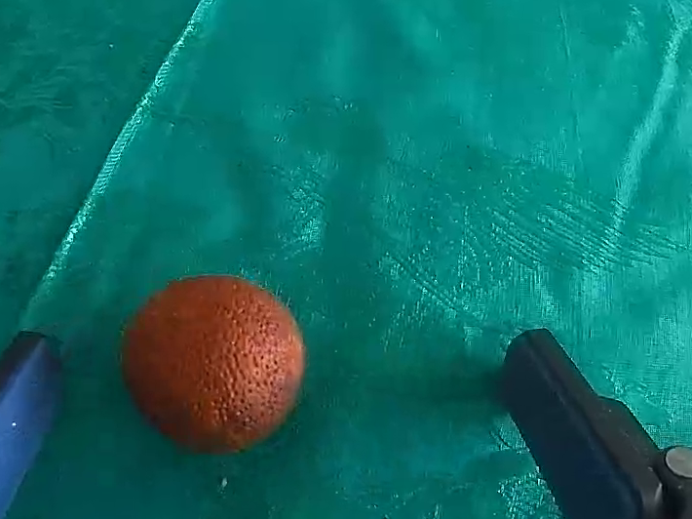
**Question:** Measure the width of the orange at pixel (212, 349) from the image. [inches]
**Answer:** 1.3 inches

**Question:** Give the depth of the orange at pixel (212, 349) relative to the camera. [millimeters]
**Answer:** 100 millimeters

